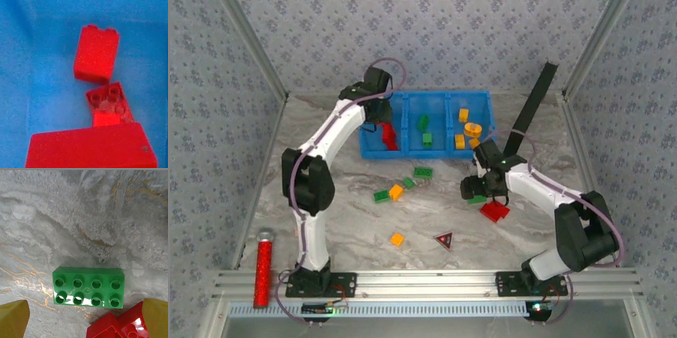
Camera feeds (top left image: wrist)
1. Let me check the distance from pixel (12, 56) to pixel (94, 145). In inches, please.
6.1 in
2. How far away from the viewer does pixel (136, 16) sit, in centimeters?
25.7 cm
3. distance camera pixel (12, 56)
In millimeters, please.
207 mm
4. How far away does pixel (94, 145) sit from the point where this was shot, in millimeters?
67 mm
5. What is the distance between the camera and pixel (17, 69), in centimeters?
22.0 cm
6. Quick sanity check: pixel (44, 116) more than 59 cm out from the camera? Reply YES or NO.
NO
